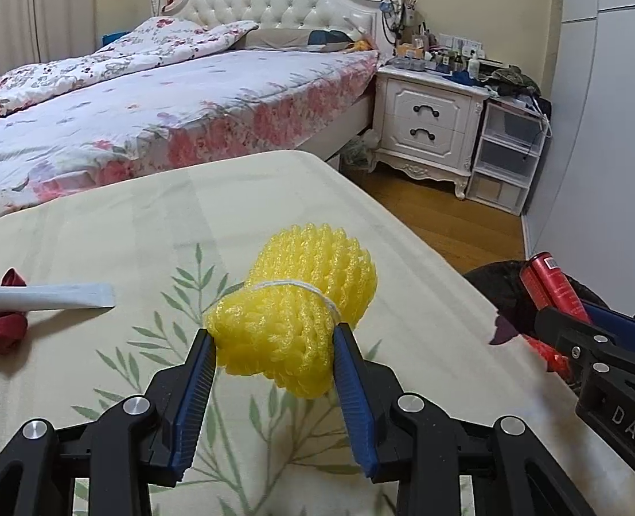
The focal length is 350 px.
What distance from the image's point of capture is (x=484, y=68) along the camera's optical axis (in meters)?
1.465

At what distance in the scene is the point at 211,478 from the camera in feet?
0.426

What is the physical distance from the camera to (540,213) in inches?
51.14

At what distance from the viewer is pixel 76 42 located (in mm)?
1973

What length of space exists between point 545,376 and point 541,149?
1622 mm

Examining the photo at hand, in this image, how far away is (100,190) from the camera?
319 mm

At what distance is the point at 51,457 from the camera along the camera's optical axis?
0.051 meters

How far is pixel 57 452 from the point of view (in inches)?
2.16

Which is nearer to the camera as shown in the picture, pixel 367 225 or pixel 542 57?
pixel 367 225

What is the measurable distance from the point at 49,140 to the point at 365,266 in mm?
627

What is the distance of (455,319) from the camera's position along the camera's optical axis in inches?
8.40

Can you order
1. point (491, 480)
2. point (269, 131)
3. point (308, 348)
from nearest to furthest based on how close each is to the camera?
point (491, 480) → point (308, 348) → point (269, 131)

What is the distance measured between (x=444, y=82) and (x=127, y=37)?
1.949m

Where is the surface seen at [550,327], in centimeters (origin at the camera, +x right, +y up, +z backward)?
(11.6, -3.4, -14.3)

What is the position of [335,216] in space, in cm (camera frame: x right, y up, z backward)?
(1.6, 3.5, -29.7)

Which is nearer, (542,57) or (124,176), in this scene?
(124,176)

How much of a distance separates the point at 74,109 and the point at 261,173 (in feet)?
2.247

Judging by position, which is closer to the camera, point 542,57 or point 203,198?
point 203,198

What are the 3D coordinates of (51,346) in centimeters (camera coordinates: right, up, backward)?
(-16.4, -5.8, -16.9)

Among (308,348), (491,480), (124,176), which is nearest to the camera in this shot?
(491,480)

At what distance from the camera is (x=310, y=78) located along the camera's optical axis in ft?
3.361

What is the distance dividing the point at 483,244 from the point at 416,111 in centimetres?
67.9

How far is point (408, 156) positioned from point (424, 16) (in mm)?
856
